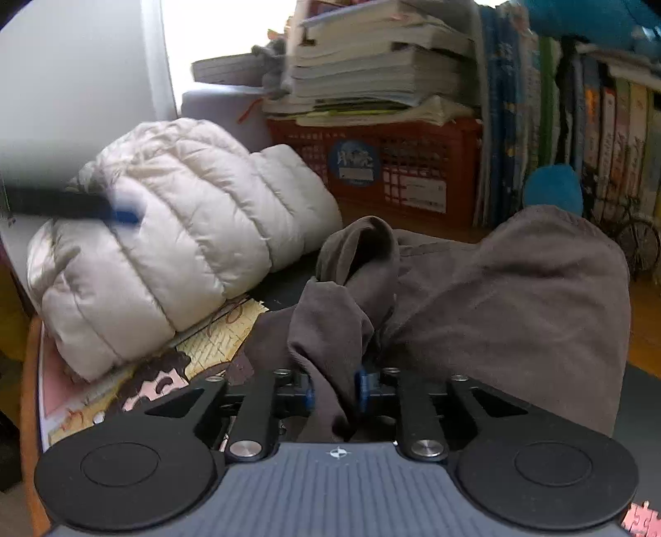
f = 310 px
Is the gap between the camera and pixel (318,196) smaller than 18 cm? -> No.
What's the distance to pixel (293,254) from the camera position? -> Roughly 32.2 cm.
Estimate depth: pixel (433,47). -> Roughly 23.5 cm.
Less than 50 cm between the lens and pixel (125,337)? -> Yes.
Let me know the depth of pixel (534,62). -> Roughly 22.4 cm.
